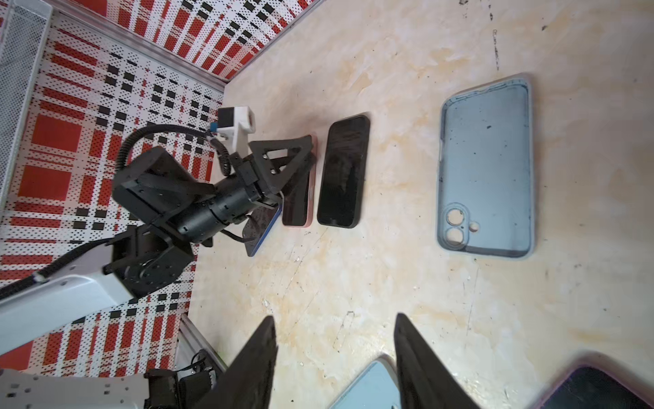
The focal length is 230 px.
To get the empty light-blue phone case at (486,166) out of the picture by the longest sideways route, do I slide it right or left? left
To tap the pink-cased phone at (299,198) on the edge nearest to the gripper, which edge should the gripper aim for, right or left as seen by the camera? right
